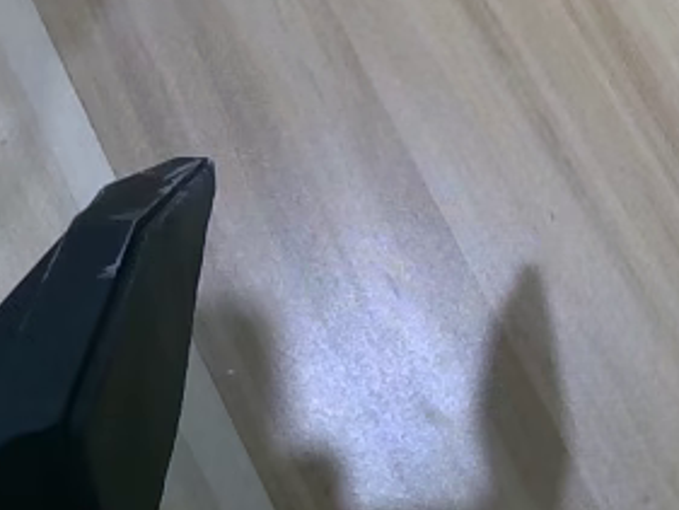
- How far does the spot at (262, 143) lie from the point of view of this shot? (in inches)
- Looks like 7.8 in.
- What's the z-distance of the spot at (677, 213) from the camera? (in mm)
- The camera is 201 mm from the spot at (677, 213).
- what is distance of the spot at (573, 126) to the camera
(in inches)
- Close to 8.0 in.
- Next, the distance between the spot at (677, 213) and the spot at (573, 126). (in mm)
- 29 mm
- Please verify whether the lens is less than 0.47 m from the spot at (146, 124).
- yes
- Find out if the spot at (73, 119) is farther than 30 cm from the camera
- no
